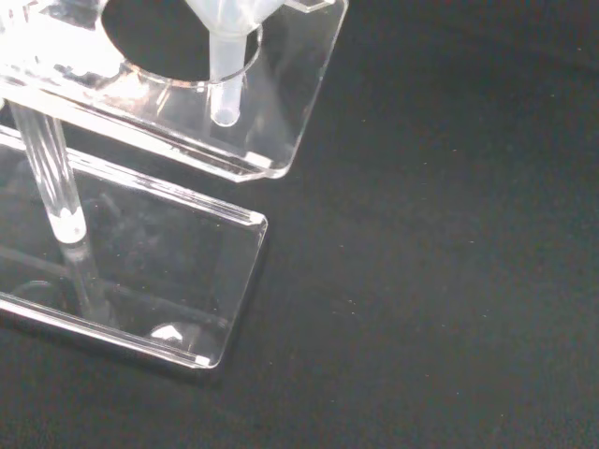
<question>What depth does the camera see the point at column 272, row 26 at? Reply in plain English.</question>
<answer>In this image, the depth of the point at column 272, row 26 is roughly 174 millimetres.</answer>
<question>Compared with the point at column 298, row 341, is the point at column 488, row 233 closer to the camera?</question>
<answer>No</answer>
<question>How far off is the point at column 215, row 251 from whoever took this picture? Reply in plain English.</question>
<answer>The z-distance from the camera to the point at column 215, row 251 is 327 millimetres.</answer>
